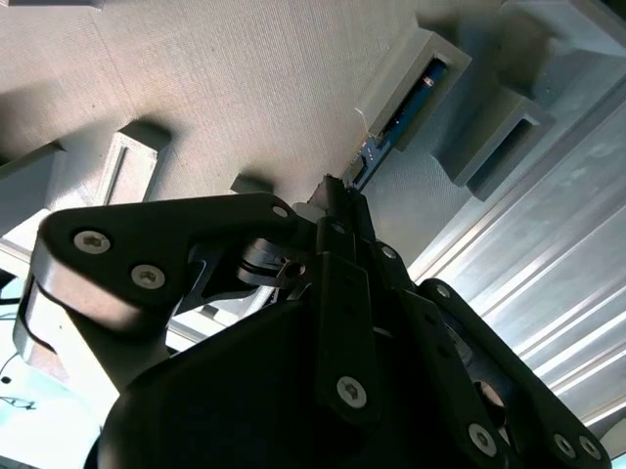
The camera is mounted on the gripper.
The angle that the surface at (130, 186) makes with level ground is 3 degrees.
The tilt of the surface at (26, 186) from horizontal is 86 degrees.
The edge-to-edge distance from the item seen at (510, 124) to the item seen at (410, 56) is 2 centimetres.
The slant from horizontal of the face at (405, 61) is 87 degrees.
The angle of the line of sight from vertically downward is 33 degrees.
